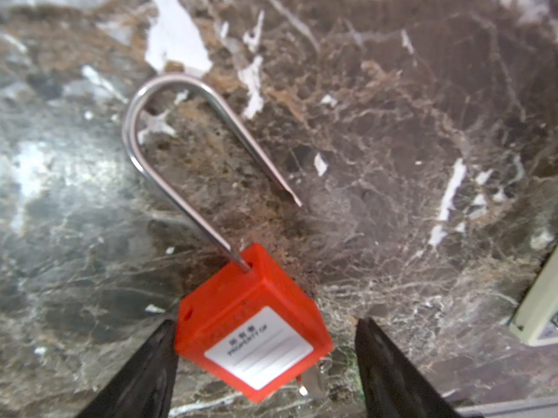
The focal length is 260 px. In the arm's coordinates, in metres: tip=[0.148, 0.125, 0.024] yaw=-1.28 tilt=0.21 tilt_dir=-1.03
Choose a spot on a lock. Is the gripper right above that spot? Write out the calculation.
Lock: at (252, 332)
Spot straight below the gripper: (264, 334)
Gap right in the picture ≈ -0.005 m
Gap up in the picture ≈ 0.007 m
Picture right, in the arm's axes = (cos(yaw), sin(yaw)) = (cos(-1.28), sin(-1.28)) = (0.287, -0.958)
Picture up, in the arm's axes = (-sin(yaw), cos(yaw)) = (0.958, 0.287)
Move = gap right * picture right + gap up * picture up = -0.005 * (0.287, -0.958) + 0.007 * (0.958, 0.287) = (0.005, 0.007) m
Goal = tip + move = (0.148, 0.125) + (0.005, 0.007) = (0.153, 0.132) m
Distance to move = sqrt(0.005^2 + 0.007^2) = 0.009 m
Lined up (within 0.02 m)? 0.009 < 0.02, so yes
